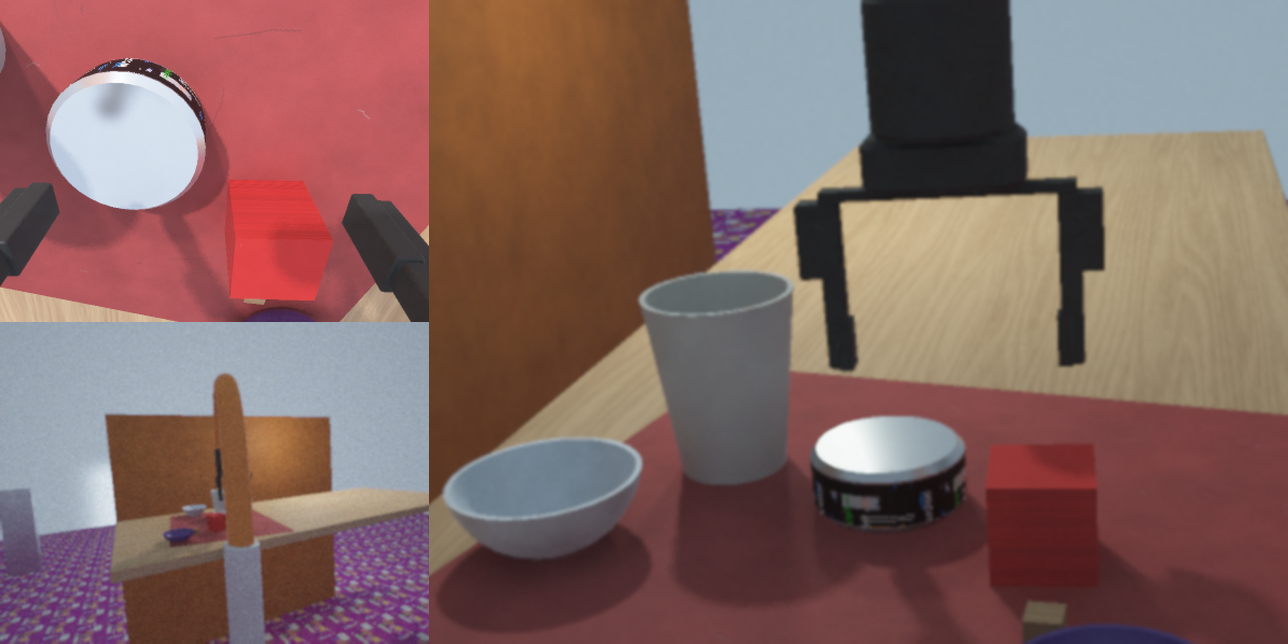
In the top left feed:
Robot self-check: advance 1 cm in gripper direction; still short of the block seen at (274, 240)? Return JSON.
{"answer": true}
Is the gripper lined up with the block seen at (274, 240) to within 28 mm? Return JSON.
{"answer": false}
